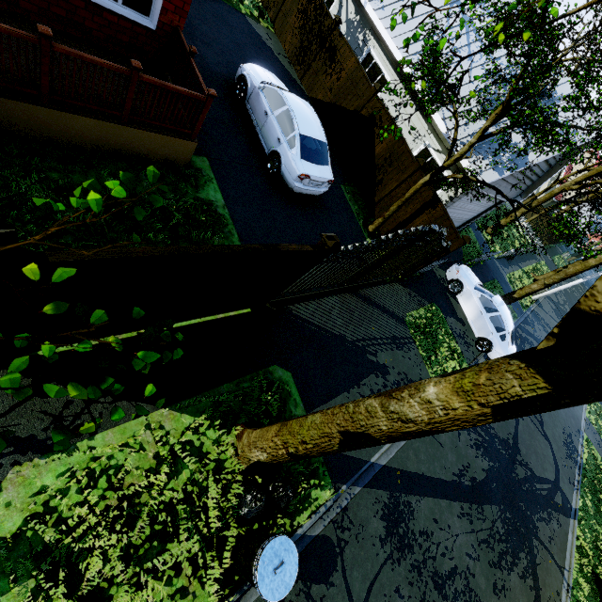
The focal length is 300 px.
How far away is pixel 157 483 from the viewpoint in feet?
13.9

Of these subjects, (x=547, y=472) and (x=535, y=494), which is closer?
(x=535, y=494)

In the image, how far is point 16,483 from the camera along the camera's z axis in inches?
136

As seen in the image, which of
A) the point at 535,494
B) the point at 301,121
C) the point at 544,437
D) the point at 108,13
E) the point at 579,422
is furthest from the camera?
the point at 579,422

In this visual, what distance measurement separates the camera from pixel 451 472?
848 cm

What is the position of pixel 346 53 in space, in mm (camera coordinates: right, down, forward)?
(1719, -9341, 11344)

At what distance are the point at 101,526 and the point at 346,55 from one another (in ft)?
48.8

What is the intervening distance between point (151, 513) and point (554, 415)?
19.1 meters

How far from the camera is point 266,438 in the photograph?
14.7 ft

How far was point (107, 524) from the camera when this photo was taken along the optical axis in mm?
3783

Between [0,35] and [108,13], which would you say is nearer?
[0,35]

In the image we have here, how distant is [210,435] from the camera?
4.94 metres

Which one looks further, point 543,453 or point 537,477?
point 543,453

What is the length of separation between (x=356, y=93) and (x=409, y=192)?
15.8ft

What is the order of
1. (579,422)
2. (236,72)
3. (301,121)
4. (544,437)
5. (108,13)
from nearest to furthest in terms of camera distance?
1. (108,13)
2. (301,121)
3. (236,72)
4. (544,437)
5. (579,422)

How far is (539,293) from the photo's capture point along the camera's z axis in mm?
23188

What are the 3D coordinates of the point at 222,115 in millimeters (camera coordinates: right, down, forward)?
(-2232, -5280, 8555)

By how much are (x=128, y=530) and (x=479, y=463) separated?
989 cm

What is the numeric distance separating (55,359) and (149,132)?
619 centimetres

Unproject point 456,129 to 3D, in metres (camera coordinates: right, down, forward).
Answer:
(4.62, -5.09, 8.93)

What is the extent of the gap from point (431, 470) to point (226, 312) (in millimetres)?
6847

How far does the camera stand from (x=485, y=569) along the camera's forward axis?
7656 millimetres

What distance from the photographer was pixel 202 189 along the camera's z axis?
694 centimetres
